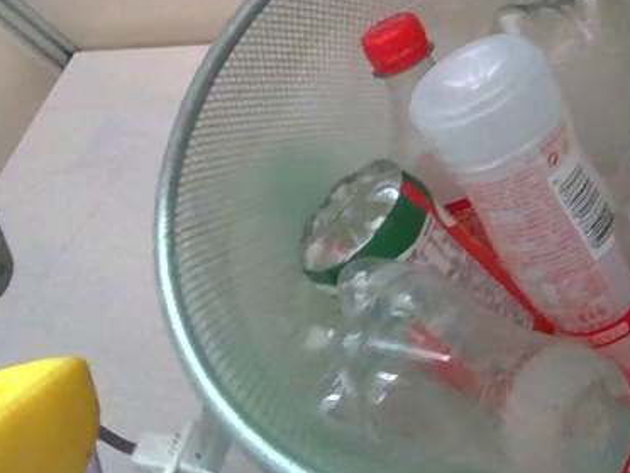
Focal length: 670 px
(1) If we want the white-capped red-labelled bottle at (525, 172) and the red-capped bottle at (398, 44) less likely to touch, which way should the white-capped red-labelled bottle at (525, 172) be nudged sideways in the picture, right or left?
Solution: Right.
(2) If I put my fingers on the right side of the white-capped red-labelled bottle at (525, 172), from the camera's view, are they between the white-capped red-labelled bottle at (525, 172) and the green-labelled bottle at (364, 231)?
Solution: No.
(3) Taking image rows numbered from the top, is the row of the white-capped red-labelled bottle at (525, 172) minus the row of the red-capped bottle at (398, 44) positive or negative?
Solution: Positive.
